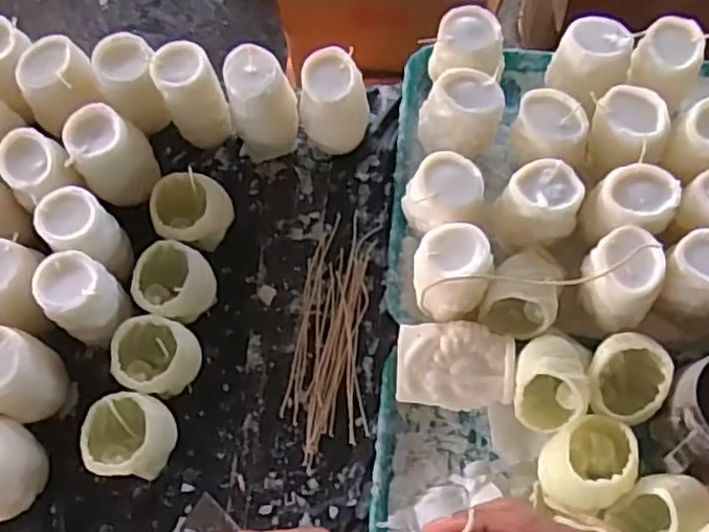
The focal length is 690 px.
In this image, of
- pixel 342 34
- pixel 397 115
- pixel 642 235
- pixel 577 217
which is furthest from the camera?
pixel 342 34

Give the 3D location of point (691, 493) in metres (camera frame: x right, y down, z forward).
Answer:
(0.262, 0.177, 0.537)

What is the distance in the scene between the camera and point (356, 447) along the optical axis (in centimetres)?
64.5

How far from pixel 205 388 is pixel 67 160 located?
10.06 inches

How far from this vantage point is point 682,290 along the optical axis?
60.1 cm

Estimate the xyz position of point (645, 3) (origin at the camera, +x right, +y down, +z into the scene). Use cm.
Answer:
(48.4, -43.6, 114.6)

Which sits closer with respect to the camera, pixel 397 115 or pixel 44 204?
pixel 44 204

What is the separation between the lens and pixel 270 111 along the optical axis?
0.691 metres

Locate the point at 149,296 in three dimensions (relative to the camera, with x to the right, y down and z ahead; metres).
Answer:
(-0.195, 0.029, 0.657)

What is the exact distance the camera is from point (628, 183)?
24.50 inches

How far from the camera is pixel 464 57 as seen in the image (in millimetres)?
686

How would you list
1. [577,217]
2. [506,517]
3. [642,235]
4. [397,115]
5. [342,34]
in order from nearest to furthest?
1. [506,517]
2. [642,235]
3. [577,217]
4. [397,115]
5. [342,34]

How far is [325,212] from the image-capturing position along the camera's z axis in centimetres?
74.3

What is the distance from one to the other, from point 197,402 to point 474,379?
26.6 cm

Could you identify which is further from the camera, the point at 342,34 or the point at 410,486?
the point at 342,34

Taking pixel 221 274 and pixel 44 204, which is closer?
pixel 44 204

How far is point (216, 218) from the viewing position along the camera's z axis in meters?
0.692

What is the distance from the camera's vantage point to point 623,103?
2.182 feet

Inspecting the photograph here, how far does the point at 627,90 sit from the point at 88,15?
149.9 cm

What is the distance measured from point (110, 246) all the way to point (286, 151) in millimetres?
217

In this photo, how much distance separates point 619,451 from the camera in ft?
1.909

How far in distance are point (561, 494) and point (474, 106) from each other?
369mm

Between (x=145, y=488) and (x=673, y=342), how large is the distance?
0.515m
